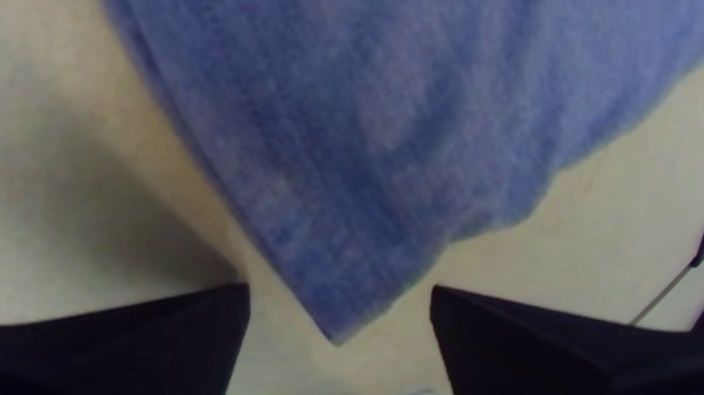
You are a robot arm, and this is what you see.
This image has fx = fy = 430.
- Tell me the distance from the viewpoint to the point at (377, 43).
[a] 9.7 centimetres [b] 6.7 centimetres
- a
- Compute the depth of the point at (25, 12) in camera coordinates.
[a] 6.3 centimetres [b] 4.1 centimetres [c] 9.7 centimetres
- a
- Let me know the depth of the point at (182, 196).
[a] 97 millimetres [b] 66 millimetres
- a
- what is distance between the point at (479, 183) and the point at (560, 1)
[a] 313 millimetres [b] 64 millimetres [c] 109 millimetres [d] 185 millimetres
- b
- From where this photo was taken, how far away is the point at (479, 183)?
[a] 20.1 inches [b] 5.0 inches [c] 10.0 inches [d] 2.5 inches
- b
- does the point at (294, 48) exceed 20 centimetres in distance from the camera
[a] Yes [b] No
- b
